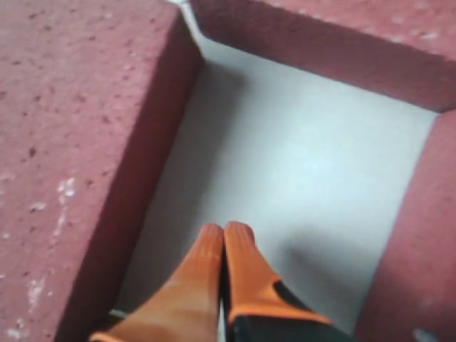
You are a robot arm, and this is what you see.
> lateral offset of the brick at (98, 74) from the gripper fingers (centimeters)?
4.2 left
> How far away from the viewer does the brick at (98, 74) sit (centimeters)?
11.8
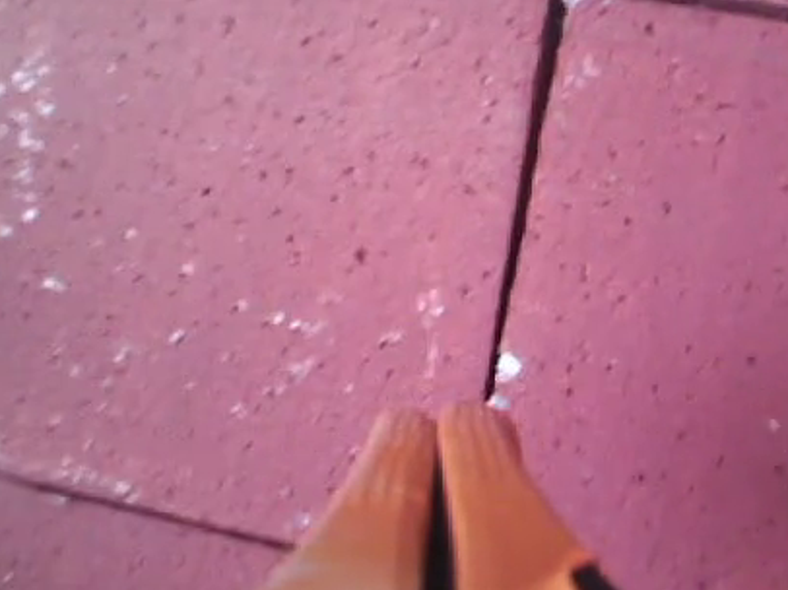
> lateral offset of the brick at (787, 336) from the gripper fingers (centimeters)?
6.3 right
> How far away from the viewer does the brick at (787, 336) sit (centimeters)?
17.5
